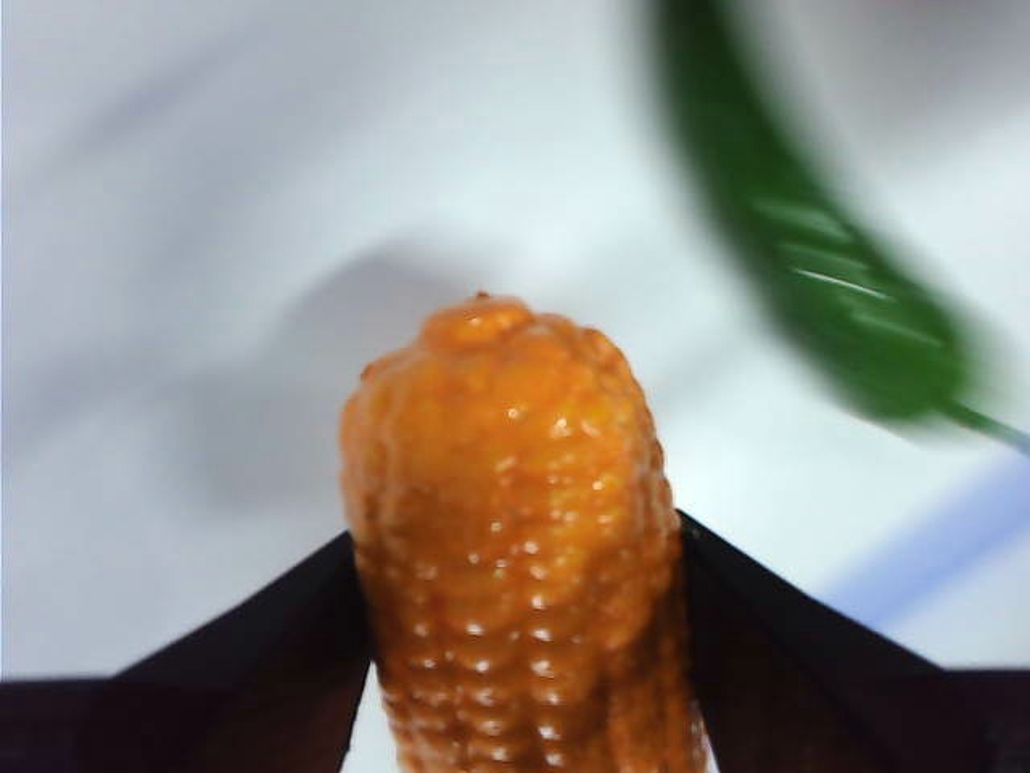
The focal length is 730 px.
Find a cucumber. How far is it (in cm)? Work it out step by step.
Pixel: (805, 242)
Endpoints: (655, 31), (938, 420)
Apparent size = sqrt((938 - 655)**2 + (420 - 31)**2) = 481 px
Real size ~ 12.1 cm
Distance = focal length * real size / apparent size = 730 * 12.1 / 481 = 18.4 cm
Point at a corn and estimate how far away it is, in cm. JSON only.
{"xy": [512, 549], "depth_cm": 9.2}
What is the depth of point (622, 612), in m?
0.097
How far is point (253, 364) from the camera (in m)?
0.166
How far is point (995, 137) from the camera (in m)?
0.179
